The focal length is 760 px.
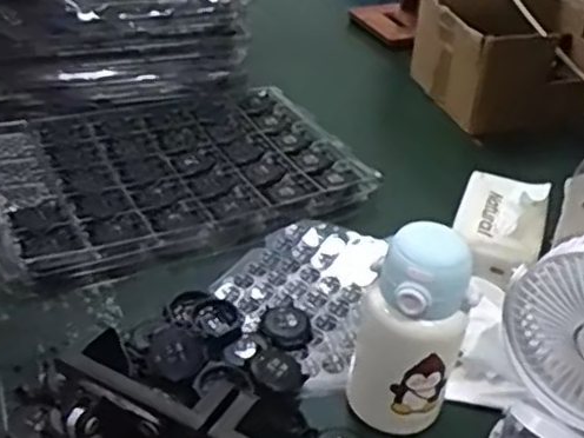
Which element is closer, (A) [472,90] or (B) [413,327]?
(B) [413,327]

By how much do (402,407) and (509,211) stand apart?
0.29 meters

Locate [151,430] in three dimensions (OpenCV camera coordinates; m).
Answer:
(-0.073, 0.110, 0.395)

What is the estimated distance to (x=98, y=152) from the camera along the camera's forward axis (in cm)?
96.7

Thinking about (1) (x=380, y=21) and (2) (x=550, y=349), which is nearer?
(2) (x=550, y=349)

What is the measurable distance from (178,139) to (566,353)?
0.58 metres

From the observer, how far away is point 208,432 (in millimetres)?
385

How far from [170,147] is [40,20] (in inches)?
10.72

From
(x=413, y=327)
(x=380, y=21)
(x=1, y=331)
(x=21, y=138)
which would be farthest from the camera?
(x=380, y=21)

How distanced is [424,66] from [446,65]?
0.06m

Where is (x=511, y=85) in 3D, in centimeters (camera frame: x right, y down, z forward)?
(31.0, -18.9, 107.5)

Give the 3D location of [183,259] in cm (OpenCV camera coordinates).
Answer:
(-11.9, 4.4, 82.6)

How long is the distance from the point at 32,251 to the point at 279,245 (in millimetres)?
263

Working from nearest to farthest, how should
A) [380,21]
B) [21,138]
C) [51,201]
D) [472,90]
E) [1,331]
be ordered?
[1,331] < [51,201] < [21,138] < [472,90] < [380,21]

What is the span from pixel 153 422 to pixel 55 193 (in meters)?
0.55

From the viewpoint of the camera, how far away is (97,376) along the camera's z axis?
0.41m

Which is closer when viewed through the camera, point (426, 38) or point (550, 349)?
point (550, 349)

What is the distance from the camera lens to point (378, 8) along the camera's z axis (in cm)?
142.7

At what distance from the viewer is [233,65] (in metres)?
1.17

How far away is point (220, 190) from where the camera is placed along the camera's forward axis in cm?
91.2

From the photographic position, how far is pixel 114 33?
3.505ft

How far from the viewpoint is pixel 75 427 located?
368mm

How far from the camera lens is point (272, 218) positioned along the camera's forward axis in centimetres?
86.5
